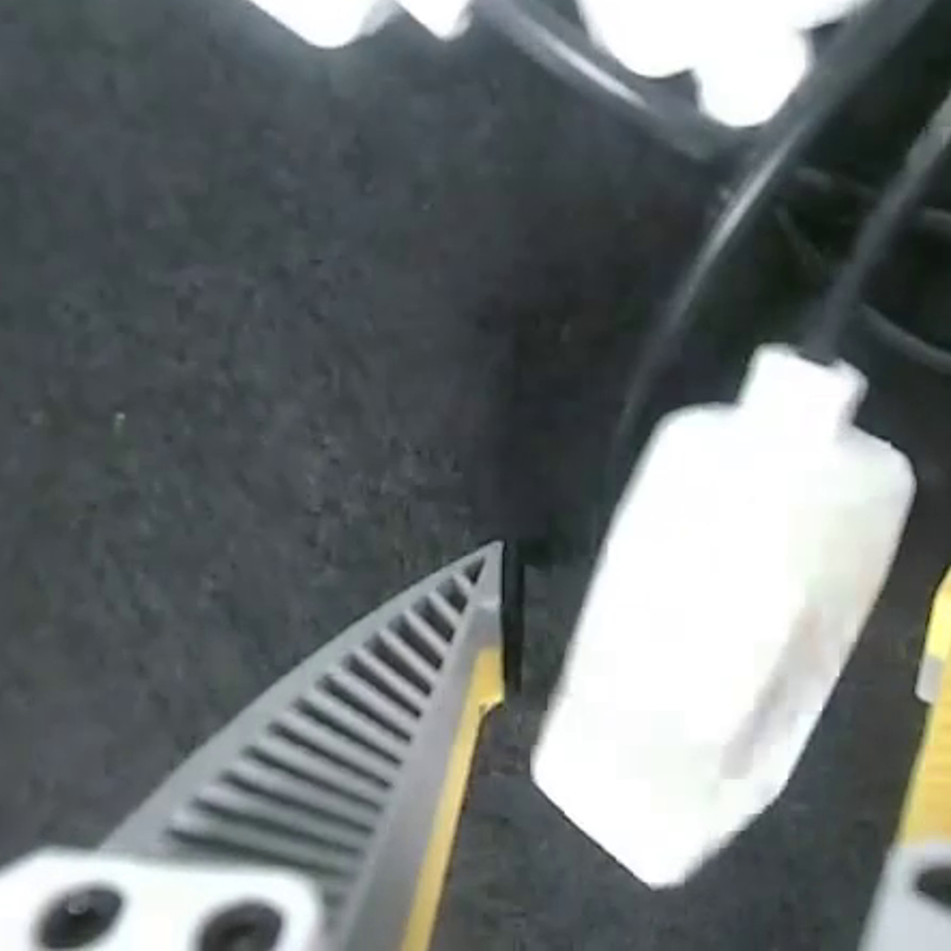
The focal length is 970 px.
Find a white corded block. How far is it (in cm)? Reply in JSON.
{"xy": [756, 533], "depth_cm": 9.1}
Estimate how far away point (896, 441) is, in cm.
11.8
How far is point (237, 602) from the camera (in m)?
0.130
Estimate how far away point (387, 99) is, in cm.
11.0
